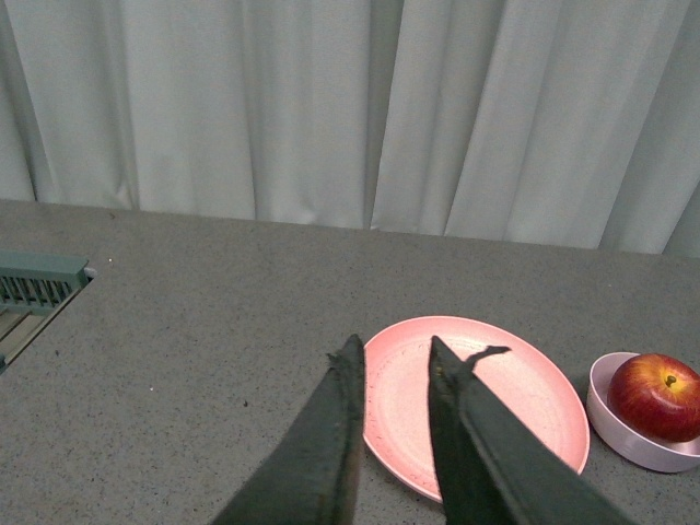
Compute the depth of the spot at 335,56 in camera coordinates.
Roughly 602 mm

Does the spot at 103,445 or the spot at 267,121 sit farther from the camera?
The spot at 267,121

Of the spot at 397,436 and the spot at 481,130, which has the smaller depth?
The spot at 397,436

